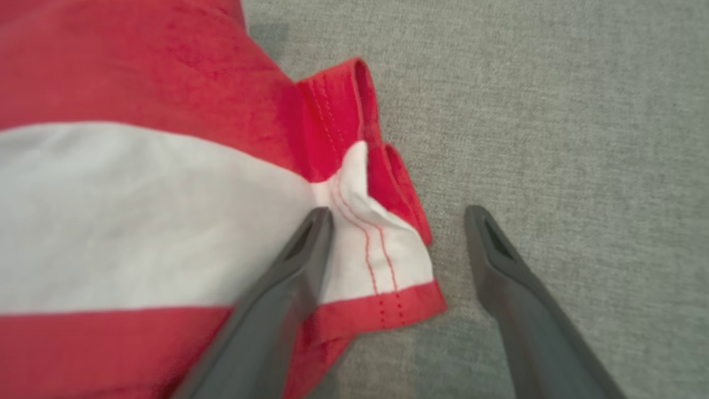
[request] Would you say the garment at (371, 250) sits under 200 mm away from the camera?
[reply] yep
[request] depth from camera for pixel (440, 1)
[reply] 123 mm
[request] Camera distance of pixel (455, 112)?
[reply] 106 mm
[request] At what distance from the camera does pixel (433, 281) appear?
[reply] 91 mm
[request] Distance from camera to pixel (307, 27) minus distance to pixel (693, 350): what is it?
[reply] 54 mm
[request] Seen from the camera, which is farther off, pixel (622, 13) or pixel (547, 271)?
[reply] pixel (622, 13)
